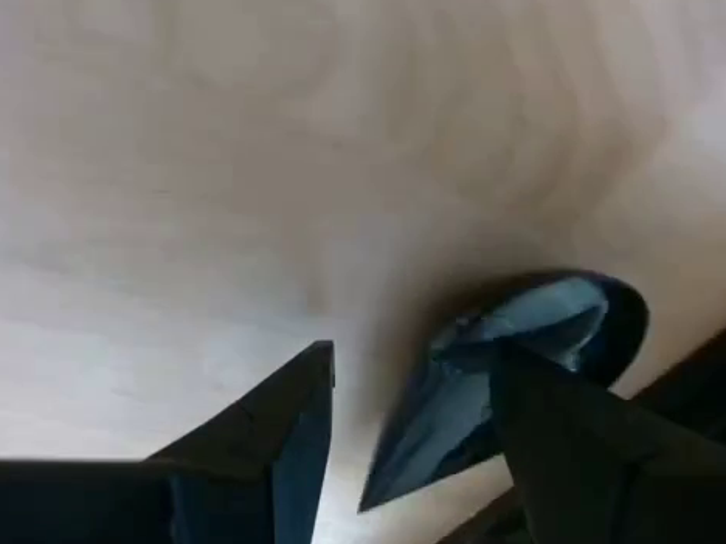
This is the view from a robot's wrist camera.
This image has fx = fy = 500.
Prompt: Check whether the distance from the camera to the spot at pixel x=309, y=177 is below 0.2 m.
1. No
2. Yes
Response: 2.

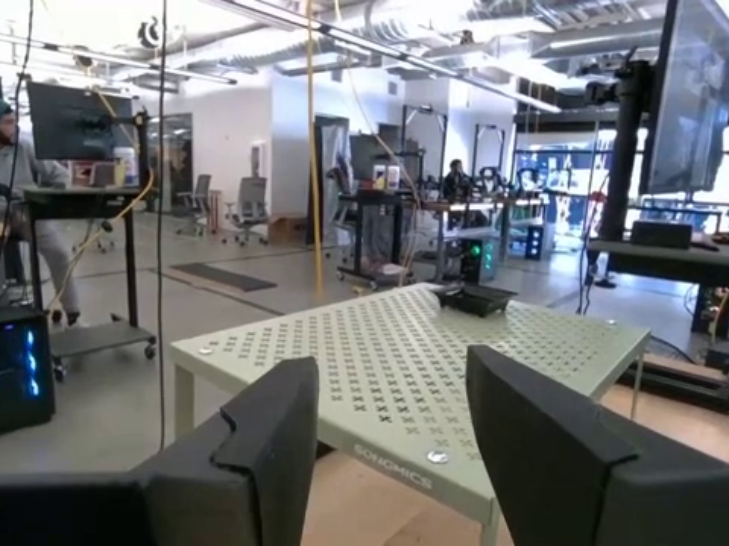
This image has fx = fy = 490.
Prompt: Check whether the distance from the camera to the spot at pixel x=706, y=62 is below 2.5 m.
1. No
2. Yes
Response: 2.

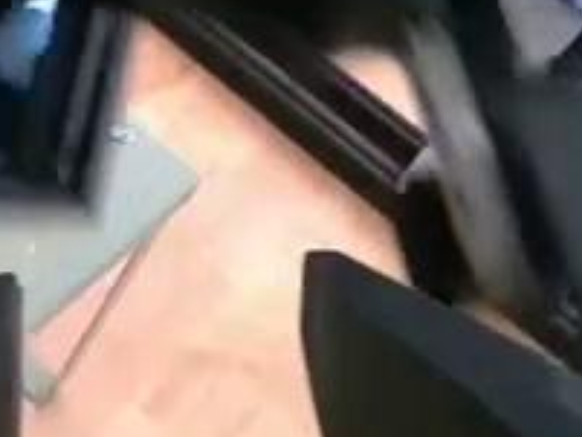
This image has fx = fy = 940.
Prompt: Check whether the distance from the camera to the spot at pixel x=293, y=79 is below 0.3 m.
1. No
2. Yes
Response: 1.

